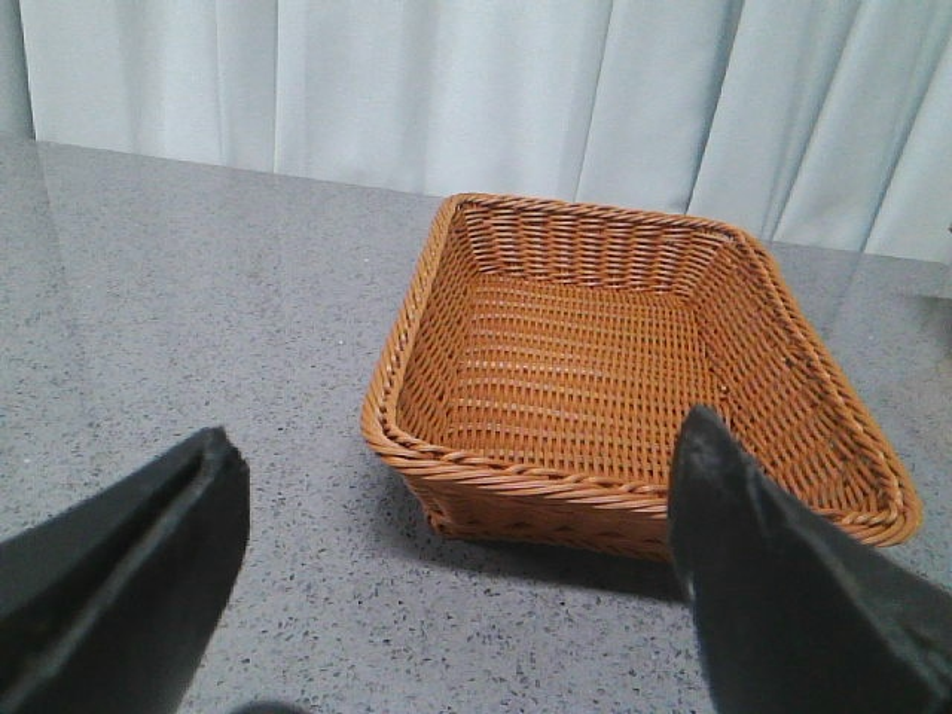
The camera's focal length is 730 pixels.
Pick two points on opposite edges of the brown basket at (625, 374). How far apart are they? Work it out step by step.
Actual span ≈ 24.6 cm
Opposite edges: (381, 355), (866, 407)
Span in pixels = sqrt((866 - 381)^2 + (407 - 355)^2) = 488 px
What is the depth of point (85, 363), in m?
0.443
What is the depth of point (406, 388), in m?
0.358
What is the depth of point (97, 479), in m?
0.360
